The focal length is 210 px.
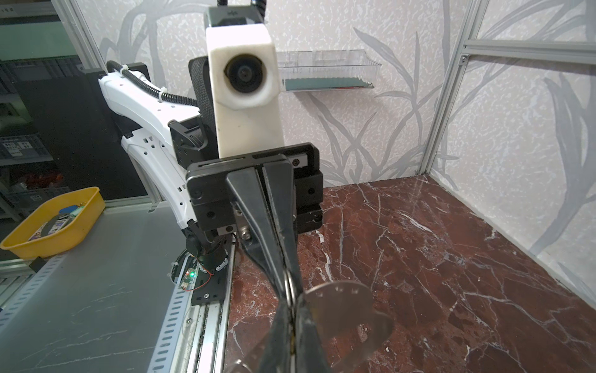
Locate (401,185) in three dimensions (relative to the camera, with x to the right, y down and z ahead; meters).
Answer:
(0.400, -0.008, 0.753)

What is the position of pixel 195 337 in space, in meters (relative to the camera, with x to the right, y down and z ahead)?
(-0.182, 0.269, 0.404)

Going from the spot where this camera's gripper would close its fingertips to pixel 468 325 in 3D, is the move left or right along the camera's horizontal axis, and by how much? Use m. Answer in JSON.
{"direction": "right", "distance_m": 0.337}

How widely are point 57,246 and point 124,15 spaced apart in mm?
589

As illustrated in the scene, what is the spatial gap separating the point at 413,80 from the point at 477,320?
24.60 inches

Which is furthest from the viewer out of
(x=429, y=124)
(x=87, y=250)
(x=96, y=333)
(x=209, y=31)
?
(x=429, y=124)

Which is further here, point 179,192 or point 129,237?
point 129,237

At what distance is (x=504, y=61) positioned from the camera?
54.0cm

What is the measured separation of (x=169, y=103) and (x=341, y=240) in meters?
0.484

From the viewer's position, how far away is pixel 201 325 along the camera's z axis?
16.52 inches

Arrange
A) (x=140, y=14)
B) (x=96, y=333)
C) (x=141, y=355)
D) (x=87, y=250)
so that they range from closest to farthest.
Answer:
1. (x=141, y=355)
2. (x=96, y=333)
3. (x=140, y=14)
4. (x=87, y=250)

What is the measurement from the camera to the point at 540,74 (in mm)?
477

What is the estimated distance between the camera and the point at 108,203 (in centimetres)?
76.5

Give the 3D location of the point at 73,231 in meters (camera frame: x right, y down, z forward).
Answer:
(-0.602, 0.112, 0.583)

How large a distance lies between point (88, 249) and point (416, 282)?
2.820 ft

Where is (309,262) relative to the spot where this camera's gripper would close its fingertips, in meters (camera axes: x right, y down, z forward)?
(0.048, 0.122, 0.429)

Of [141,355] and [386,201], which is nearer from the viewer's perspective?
[141,355]

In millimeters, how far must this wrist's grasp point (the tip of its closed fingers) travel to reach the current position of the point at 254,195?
60

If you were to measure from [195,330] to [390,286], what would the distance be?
41.6cm

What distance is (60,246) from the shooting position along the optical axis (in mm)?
567

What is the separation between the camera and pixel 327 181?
83.7 centimetres

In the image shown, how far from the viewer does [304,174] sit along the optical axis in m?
0.179

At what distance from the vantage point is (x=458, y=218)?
608 mm

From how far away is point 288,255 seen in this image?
105 mm

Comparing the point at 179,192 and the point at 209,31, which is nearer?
the point at 209,31

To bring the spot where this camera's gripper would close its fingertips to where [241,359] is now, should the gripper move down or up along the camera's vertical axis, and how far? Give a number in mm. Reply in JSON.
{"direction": "down", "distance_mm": 233}
